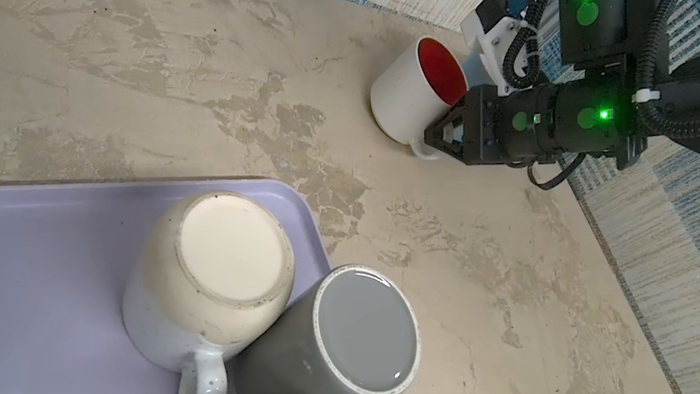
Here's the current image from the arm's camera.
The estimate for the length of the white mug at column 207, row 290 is 11.2 centimeters.
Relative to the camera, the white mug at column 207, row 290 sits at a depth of 24.4 centimeters.
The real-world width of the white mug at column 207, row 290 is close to 7.5 centimeters.
